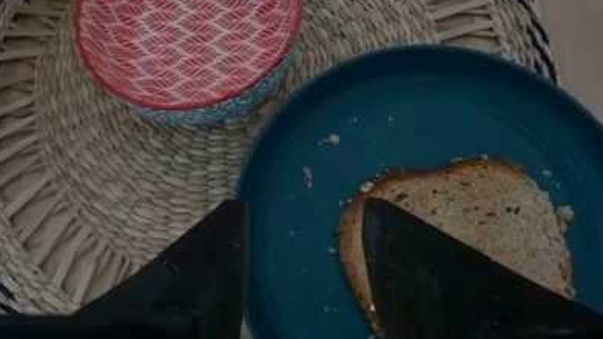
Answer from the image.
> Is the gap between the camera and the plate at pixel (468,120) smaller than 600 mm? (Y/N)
Y.
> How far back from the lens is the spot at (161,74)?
Around 241 mm.
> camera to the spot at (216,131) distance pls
Around 294 mm.
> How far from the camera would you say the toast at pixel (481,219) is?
Around 262 mm.
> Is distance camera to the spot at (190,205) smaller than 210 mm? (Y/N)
N.
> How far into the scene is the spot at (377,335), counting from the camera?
Around 253 mm.
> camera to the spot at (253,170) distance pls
Around 259 mm.
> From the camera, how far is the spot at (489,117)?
Around 278 mm.
